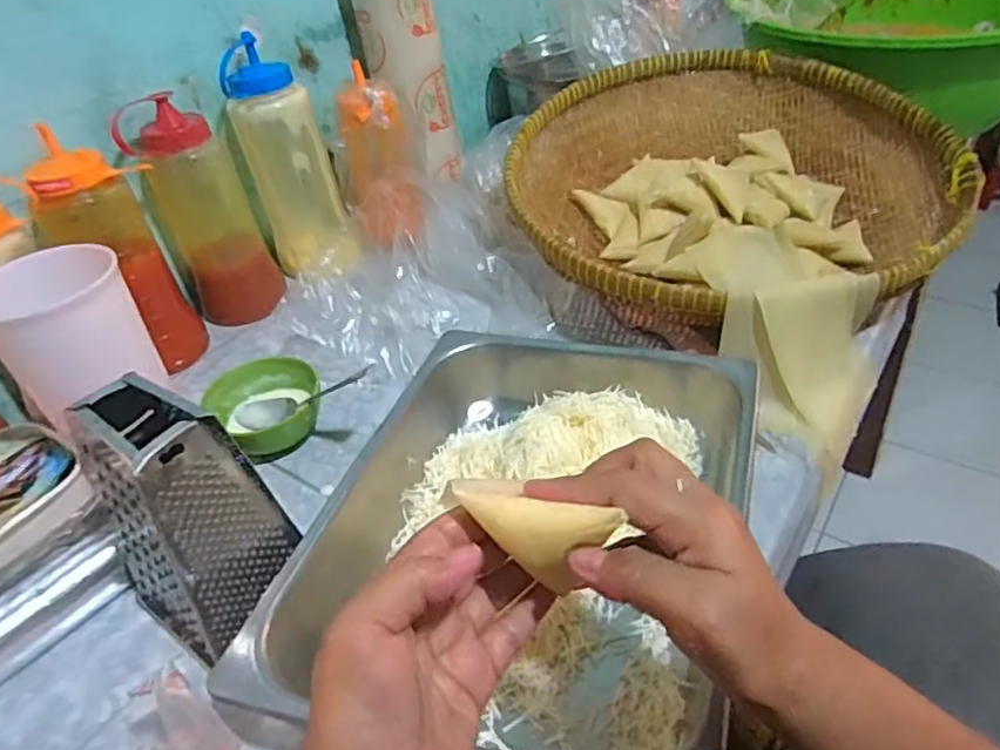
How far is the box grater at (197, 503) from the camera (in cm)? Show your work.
Edge pixels: (70, 407), (233, 640)
True span ≈ 16.8 cm
Span in pixels = √((233 − 70)² + (640 − 407)²) = 284 px
Focal length ≈ 700 px
Distance from the camera = focal length × true span ÷ span in pixels = 700 × 16.8 ÷ 284 = 41.4 cm
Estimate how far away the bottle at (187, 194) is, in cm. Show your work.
Edge pixels: (146, 96), (260, 320)
True span ≈ 25.4 cm
Span in pixels = √((260 − 146)² + (320 − 96)²) = 251 px
Distance from the camera = focal length × true span ÷ span in pixels = 700 × 25.4 ÷ 251 = 70.8 cm
